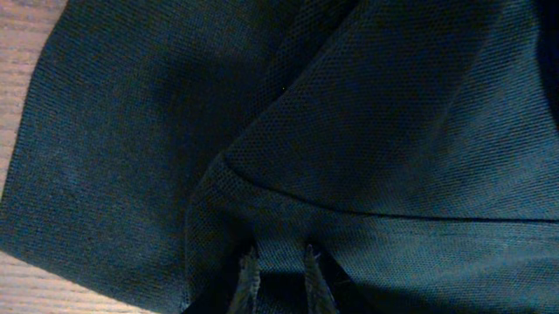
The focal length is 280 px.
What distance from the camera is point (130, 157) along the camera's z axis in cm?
9.2

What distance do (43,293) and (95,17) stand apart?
10.0 centimetres

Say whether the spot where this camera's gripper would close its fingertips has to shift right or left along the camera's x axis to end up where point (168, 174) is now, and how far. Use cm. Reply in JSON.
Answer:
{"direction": "left", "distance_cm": 3.7}

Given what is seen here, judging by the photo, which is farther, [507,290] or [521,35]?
[507,290]

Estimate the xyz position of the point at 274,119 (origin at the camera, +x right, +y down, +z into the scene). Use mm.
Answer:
(-2, -12, 87)

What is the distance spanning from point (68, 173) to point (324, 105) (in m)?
0.086

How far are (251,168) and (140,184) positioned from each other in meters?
0.039

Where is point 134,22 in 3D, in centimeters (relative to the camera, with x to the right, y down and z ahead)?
(-4.2, -3.9, 8.1)

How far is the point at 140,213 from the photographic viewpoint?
98 millimetres

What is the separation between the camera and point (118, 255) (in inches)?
3.93

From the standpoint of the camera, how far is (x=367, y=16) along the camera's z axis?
0.081 m

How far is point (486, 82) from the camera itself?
0.089 metres

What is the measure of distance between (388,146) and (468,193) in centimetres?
3.6

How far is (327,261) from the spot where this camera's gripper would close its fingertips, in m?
0.023

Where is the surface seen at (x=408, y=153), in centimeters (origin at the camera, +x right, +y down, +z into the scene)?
(4.1, -0.2, 9.2)

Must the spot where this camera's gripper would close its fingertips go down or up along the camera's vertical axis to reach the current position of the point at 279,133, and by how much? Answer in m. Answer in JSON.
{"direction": "up", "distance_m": 0.041}

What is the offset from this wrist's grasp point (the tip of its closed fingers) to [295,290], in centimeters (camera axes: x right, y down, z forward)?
(0.6, 1.5, 0.8)

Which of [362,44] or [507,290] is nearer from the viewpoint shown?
[362,44]

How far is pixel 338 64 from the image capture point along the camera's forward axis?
0.085 m

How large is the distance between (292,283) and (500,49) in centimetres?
10.3

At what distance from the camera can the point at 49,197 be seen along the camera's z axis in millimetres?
93

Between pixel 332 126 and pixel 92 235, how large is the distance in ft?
0.296

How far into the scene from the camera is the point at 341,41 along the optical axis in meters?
0.083

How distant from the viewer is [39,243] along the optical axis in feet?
0.314
